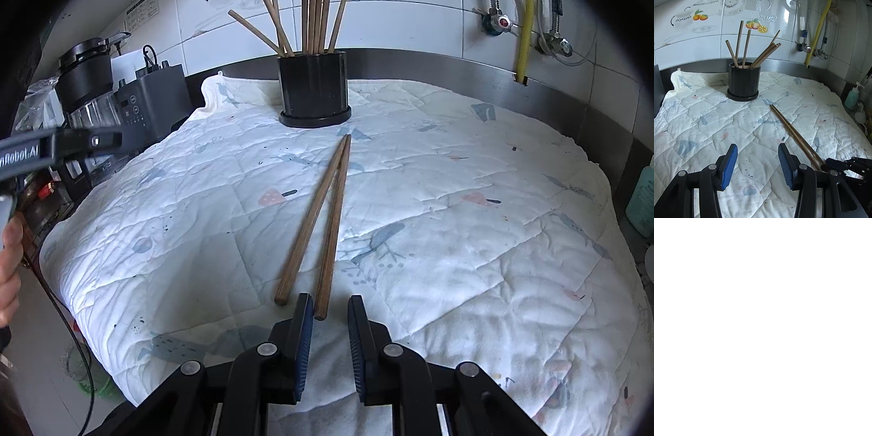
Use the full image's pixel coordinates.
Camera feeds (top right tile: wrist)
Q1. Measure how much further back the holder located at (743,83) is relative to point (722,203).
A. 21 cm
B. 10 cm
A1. A. 21 cm

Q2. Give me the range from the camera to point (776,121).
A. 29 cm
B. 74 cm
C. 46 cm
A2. A. 29 cm

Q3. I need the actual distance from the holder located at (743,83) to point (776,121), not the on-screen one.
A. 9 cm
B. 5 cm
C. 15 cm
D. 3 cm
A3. C. 15 cm

